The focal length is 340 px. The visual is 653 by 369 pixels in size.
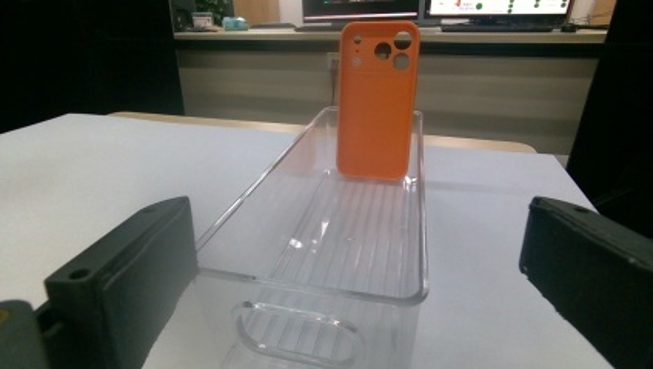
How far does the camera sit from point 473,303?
0.21 m

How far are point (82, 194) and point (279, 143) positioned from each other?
236 millimetres

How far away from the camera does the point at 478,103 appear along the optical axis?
56.74 inches

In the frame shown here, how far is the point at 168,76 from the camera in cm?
133.7

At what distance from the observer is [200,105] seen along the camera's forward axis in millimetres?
1737

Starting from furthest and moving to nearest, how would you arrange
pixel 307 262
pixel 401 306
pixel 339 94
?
pixel 339 94 > pixel 307 262 > pixel 401 306

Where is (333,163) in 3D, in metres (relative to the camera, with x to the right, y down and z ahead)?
(0.009, -0.024, 0.380)

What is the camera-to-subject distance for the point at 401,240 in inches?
10.60

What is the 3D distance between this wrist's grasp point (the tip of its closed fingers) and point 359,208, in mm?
203

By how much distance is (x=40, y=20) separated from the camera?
1.20 metres

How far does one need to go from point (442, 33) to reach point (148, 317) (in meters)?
1.56

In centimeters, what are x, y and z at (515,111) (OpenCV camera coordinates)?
(81.2, -31.5, 141.9)

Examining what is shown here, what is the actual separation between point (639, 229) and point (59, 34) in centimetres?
218.4

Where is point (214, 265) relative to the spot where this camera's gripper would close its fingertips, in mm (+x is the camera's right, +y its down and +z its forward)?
(-63, 31, 49)

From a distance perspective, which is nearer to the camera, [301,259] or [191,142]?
[301,259]

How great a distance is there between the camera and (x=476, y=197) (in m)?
0.33

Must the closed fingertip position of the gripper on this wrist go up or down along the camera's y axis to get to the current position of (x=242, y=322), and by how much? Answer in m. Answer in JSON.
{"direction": "down", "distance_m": 0.051}

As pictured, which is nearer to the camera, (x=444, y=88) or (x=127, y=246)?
(x=127, y=246)

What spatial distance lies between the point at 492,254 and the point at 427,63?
1330mm

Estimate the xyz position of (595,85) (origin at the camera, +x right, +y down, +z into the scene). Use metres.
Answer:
(0.824, -0.304, 1.011)

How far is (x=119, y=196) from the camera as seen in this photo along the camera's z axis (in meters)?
0.34

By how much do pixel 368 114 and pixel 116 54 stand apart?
4.619 ft

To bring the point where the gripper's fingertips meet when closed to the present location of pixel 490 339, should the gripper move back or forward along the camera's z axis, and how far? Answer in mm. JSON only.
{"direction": "forward", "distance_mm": 76}

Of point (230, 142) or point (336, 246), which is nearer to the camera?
point (336, 246)

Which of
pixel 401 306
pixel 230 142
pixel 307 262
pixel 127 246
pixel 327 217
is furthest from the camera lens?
pixel 230 142

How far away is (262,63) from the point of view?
5.116 feet

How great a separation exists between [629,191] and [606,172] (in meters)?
0.09
